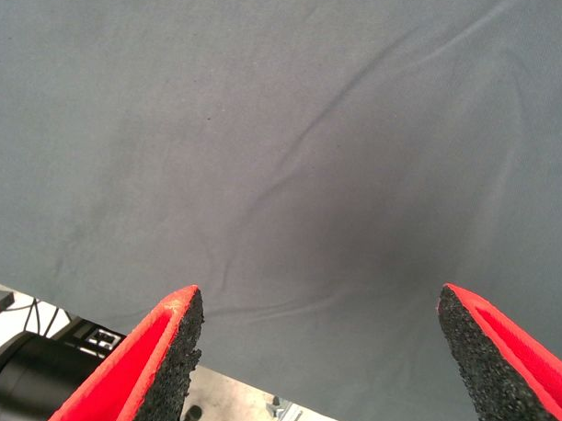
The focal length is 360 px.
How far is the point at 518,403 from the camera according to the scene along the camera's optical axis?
0.214 feet

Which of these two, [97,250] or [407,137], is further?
[97,250]

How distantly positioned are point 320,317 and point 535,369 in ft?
0.70

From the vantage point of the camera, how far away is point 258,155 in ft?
0.77

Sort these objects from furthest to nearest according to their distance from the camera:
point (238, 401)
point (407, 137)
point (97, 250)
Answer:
point (238, 401), point (97, 250), point (407, 137)

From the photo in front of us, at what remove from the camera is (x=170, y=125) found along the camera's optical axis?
0.23m

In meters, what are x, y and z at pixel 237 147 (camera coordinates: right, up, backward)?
(-0.028, 0.041, -0.234)

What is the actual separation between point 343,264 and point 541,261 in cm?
14.2

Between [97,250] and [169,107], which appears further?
[97,250]

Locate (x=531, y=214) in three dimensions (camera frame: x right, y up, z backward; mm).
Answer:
(172, -3, -238)

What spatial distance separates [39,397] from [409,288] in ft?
1.68

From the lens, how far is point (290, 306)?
0.27 meters

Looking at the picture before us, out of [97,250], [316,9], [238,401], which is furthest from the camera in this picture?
[238,401]

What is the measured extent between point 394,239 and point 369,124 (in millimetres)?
82

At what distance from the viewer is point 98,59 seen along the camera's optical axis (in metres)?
0.22

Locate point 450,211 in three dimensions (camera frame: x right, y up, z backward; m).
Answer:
(0.116, -0.001, -0.240)

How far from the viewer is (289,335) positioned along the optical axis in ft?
0.92

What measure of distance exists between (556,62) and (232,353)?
30.1 centimetres

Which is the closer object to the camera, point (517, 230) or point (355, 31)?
point (355, 31)

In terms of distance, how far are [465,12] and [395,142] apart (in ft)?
0.27

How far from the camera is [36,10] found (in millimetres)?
213

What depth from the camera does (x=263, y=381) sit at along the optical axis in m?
0.30

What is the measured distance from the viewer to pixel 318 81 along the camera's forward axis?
0.22m
